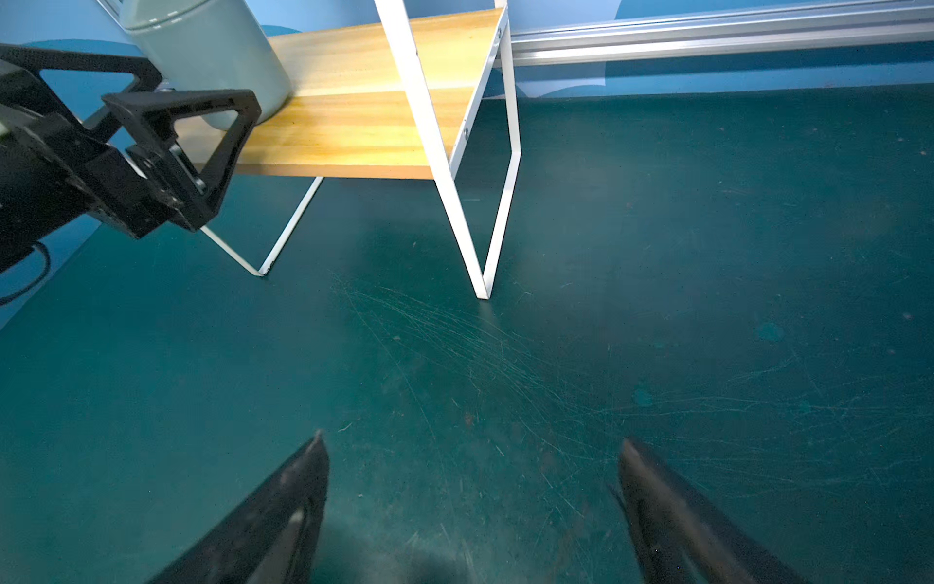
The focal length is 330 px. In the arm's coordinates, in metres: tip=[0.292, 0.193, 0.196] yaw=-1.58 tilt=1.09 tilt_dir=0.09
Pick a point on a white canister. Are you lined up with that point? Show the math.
White canister: at (202, 41)
Going straight down, the gripper lands at: (512, 506)
Error right in the image: about -0.170 m
Error up in the image: about 0.228 m
Image right, in the arm's axes = (cos(yaw), sin(yaw)) = (cos(-1.58), sin(-1.58)) = (-0.009, -1.000)
Image up, in the arm's axes = (-sin(yaw), cos(yaw)) = (1.000, -0.009)
Move = error right * image right + error up * image up = -0.170 * (-0.009, -1.000) + 0.228 * (1.000, -0.009) = (0.230, 0.168) m
New position = tip + move = (0.292, 0.193) + (0.230, 0.168) = (0.522, 0.361) m
Length of the move = sqrt(0.230^2 + 0.168^2) = 0.285 m
Lined up (within 0.02 m)? 0.285 >= 0.02, so no
